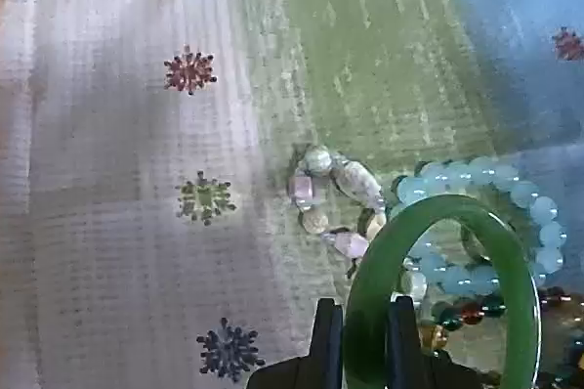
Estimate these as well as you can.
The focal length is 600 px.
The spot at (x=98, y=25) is 0.000 metres above the work surface.
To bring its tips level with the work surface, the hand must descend 0.080 metres.
